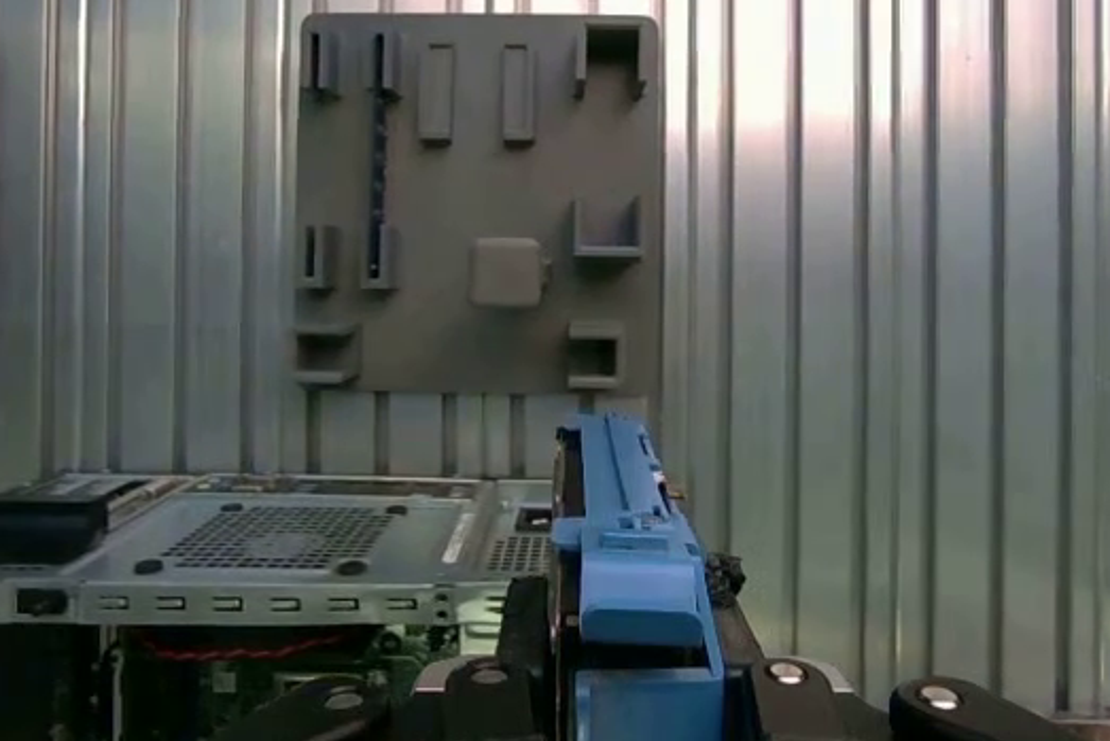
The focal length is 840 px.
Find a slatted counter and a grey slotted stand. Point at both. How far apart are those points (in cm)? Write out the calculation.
Slatted counter: at (909, 279), depth ≈ 48.6 cm
Grey slotted stand: at (474, 200), depth ≈ 48.1 cm
Difference across the image ≈ 25.5 cm
Depth difference = 48.6 - 48.1 = 0.5 cm
Total distance = √(difference across the image² + depth difference²) = √(25.5² + 0.5²) = 25.5 cm
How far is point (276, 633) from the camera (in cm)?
32.7
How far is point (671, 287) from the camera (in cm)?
48.8
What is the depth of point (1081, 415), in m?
0.482
